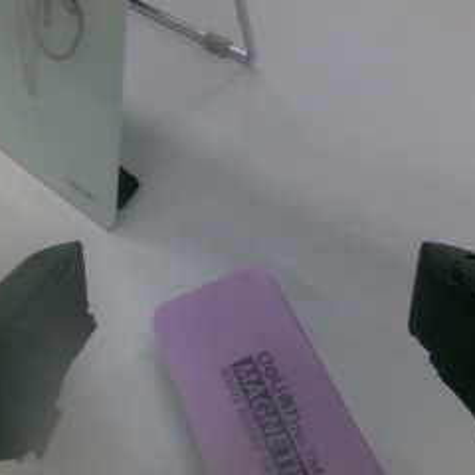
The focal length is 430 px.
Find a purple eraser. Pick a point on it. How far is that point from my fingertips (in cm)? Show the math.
Where the fingertips would meet: pixel (242, 270), depth: about 11.2 cm
Purple eraser: pixel (272, 424), depth: about 14.2 cm
Ahead = object depth - fingertip depth = 14.2 - 11.2 = 3.0 cm
Right of the fingertips: about 1.2 cm
Down from the fingertips: about 5.3 cm
Total distance = sqrt(ahead^2 + right^2 + down^2) = sqrt(3.0^2 + 1.2^2 + 5.3^2) = 6.2 cm
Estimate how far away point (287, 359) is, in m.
0.152
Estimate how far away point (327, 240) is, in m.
0.205
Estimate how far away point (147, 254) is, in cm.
20.7
